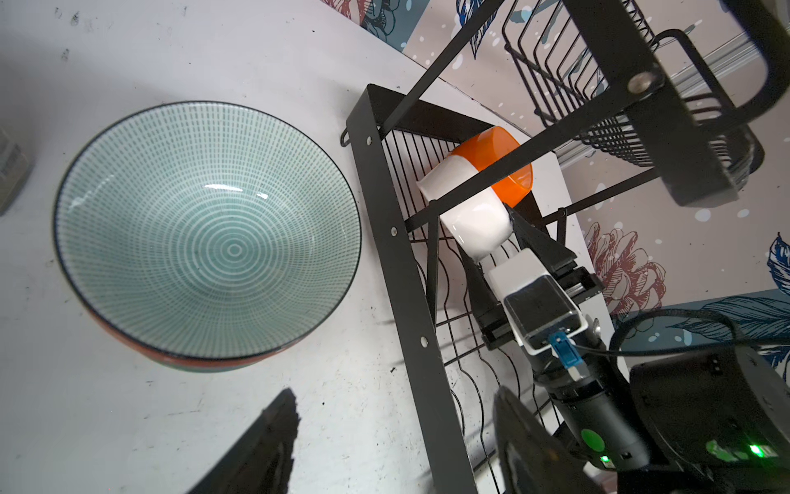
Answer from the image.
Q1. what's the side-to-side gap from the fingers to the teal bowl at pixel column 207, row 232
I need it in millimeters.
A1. left 102 mm

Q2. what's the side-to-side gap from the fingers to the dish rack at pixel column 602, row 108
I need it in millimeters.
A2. right 105 mm

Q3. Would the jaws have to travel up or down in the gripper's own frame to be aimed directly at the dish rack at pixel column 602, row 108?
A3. up

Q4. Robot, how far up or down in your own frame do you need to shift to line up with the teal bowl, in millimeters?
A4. up 22 mm

